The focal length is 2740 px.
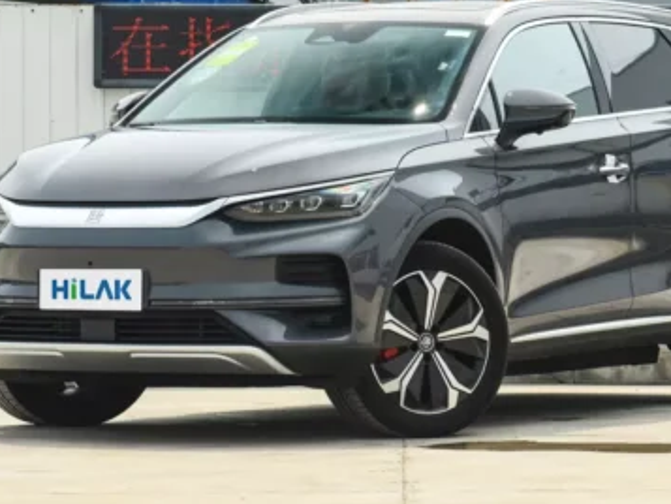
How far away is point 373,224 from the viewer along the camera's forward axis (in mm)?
9233

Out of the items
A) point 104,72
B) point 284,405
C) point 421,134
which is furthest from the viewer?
point 104,72

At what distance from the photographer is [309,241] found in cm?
914

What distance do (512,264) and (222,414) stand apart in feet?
6.29

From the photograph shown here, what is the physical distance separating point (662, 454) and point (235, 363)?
1441 mm

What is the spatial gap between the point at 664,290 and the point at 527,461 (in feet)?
8.07

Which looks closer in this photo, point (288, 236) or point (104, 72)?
point (288, 236)

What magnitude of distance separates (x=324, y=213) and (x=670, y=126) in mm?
2447

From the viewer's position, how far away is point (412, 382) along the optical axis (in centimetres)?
949

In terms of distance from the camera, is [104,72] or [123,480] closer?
[123,480]

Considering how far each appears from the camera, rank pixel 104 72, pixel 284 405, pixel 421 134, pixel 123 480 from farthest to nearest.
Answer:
1. pixel 104 72
2. pixel 284 405
3. pixel 421 134
4. pixel 123 480

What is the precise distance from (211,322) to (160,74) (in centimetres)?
669

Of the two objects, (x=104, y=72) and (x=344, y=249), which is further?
(x=104, y=72)

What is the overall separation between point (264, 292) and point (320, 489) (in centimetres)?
142

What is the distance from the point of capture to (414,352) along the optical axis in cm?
949

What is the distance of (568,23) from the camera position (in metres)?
10.9

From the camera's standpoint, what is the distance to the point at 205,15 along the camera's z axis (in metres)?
15.6

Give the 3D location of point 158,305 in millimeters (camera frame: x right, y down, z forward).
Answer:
(-589, 178, 9157)

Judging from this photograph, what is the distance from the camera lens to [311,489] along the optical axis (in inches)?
307

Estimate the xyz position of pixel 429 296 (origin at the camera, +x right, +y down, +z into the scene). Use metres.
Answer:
(0.33, 0.15, 9.49)

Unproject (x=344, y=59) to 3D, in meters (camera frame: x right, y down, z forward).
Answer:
(0.04, -0.73, 10.35)

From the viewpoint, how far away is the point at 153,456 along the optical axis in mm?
8960

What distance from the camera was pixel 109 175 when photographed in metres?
9.33
